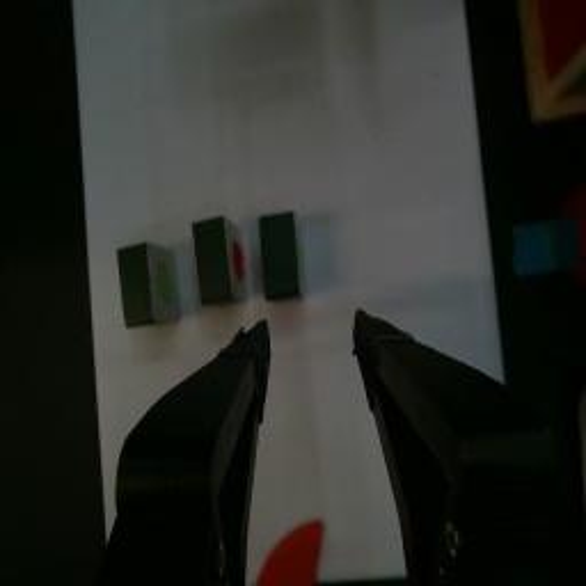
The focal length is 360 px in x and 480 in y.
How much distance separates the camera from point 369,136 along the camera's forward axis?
0.753ft

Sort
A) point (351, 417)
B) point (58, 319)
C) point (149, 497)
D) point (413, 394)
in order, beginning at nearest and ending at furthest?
1. point (149, 497)
2. point (413, 394)
3. point (351, 417)
4. point (58, 319)

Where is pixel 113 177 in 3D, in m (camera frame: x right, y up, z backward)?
(-0.127, 0.061, -0.248)

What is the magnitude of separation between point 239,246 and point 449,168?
0.452ft

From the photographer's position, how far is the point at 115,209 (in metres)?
0.247

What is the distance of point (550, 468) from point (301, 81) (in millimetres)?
215

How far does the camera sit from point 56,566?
9.71 inches

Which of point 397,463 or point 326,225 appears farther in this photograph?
point 326,225

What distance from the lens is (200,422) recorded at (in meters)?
0.079

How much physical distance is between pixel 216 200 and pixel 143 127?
6.7cm

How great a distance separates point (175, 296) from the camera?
0.780ft

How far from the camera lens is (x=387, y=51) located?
23.0 centimetres

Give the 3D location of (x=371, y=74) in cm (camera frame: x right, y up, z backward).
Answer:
(5.0, 10.6, -23.0)

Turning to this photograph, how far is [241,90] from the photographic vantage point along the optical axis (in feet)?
0.785

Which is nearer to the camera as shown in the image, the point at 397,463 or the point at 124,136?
the point at 397,463

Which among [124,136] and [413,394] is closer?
[413,394]

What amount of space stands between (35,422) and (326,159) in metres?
0.245

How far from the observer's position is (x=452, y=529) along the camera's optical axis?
7.7cm

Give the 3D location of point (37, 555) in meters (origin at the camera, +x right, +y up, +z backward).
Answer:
(-0.180, -0.137, -0.249)

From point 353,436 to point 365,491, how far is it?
0.027 meters

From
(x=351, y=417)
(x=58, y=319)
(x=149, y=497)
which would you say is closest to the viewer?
(x=149, y=497)

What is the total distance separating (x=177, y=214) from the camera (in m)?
0.242

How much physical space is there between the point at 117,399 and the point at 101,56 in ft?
0.597
